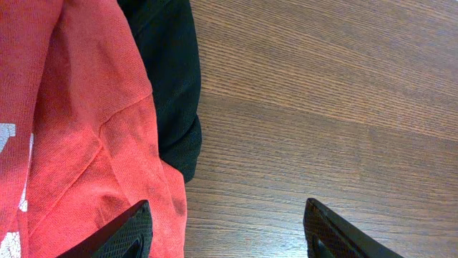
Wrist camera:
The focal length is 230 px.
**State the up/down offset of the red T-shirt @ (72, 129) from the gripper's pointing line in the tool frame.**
1.4 cm up.

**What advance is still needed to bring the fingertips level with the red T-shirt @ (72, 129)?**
Approx. 4.8 cm.

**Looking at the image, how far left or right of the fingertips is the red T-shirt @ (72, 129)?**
8.9 cm to the left.

